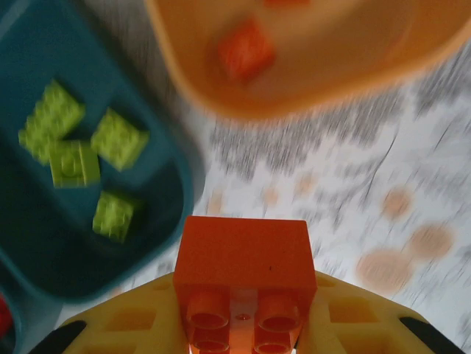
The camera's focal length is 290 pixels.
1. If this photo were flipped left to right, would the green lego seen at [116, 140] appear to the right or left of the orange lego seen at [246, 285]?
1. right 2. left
1
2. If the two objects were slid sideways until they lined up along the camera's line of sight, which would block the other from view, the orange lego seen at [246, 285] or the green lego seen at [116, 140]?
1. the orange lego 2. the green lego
1
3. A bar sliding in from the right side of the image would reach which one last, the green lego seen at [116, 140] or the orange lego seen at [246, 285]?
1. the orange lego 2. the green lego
2
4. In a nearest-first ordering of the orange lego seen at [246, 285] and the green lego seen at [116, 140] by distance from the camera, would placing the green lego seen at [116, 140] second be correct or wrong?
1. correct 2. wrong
1
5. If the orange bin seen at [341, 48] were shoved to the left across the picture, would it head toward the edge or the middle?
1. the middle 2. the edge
1
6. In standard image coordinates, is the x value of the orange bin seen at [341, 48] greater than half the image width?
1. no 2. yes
2
